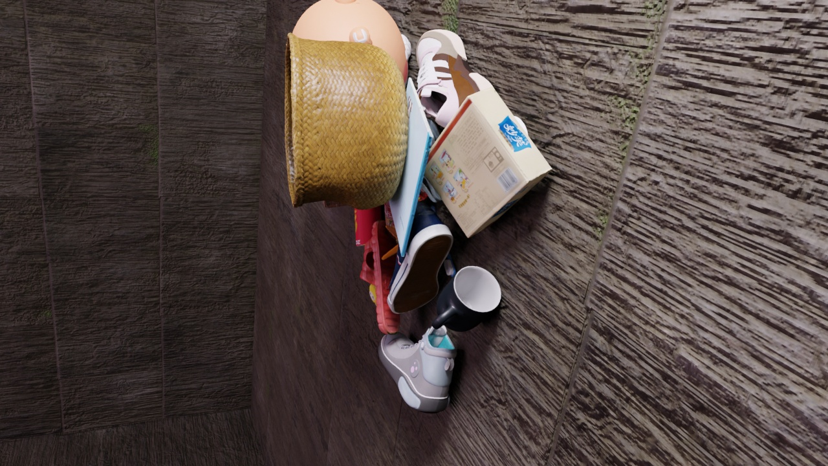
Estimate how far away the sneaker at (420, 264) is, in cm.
115.5
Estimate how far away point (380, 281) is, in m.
1.229
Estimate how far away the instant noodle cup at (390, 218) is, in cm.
123.8
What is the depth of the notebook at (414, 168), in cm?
102.6
